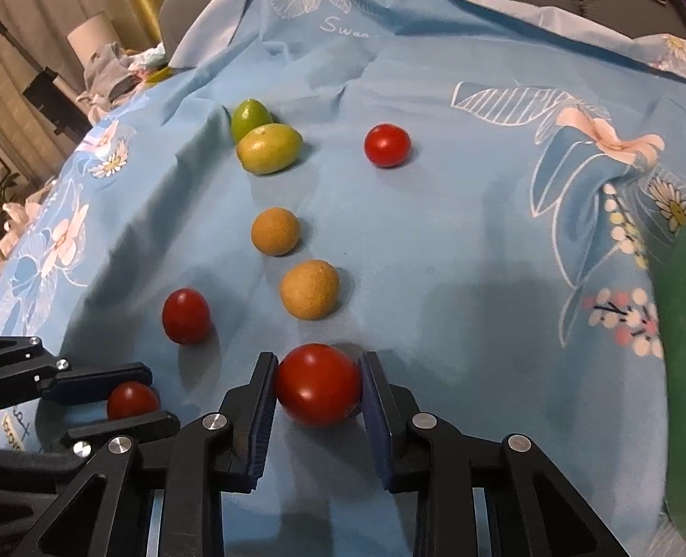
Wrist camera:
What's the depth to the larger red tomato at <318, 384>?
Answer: approx. 0.102 meters
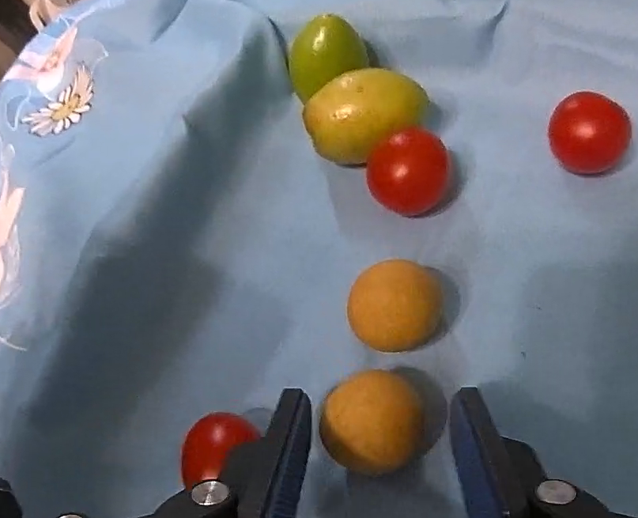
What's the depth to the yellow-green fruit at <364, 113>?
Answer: approx. 0.163 meters
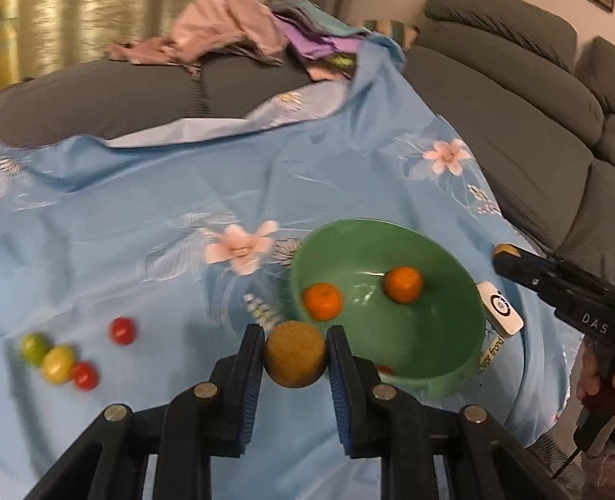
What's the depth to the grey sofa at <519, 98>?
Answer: approx. 0.664 meters
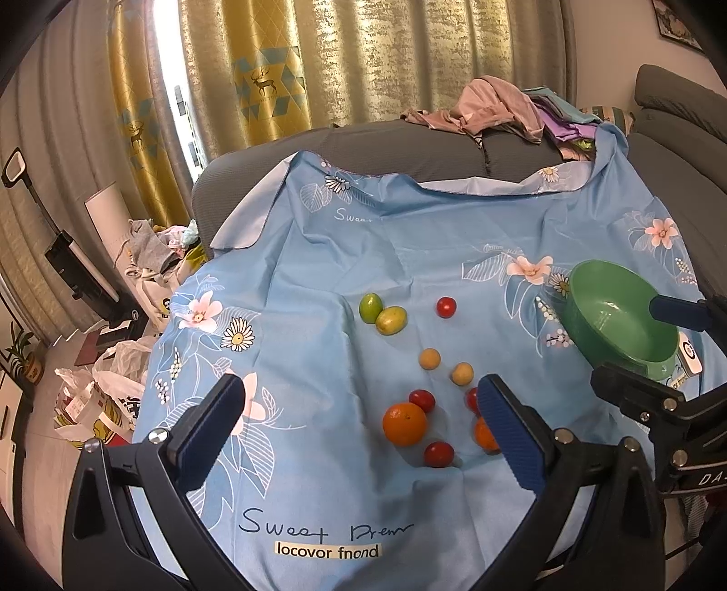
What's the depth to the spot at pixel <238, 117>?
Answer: approx. 0.811 meters
